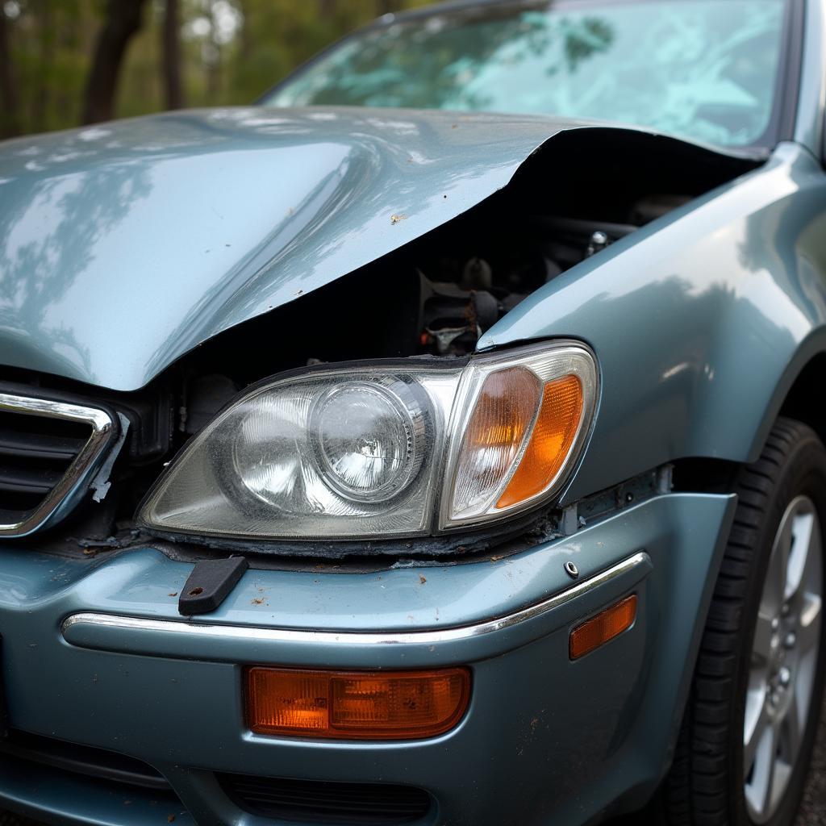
> How far is the amber turn signal lens @ x=356, y=702 from where the picture was taken?
(a) 1.4 m
(b) 2.2 m
(a)
> How long is the black plastic clip @ x=210, y=585 in reality? (Unit: metres) Round it.
0.1 m
> longest dimension the amber turn signal lens @ x=356, y=702
(a) 0.2 m
(b) 0.1 m
(a)
> Quick one: depth of the black plastic clip @ x=210, y=585?
(a) 2.9 m
(b) 0.7 m
(c) 1.4 m
(c)
> In this image, is the black plastic clip @ x=210, y=585 narrower than 0.065 m?
(a) No
(b) Yes
(b)
> What is the distance between the camera and the chrome bumper trim strip @ x=350, y=638?
(a) 6.5 m
(b) 1.4 m
(c) 3.0 m
(d) 0.6 m
(b)
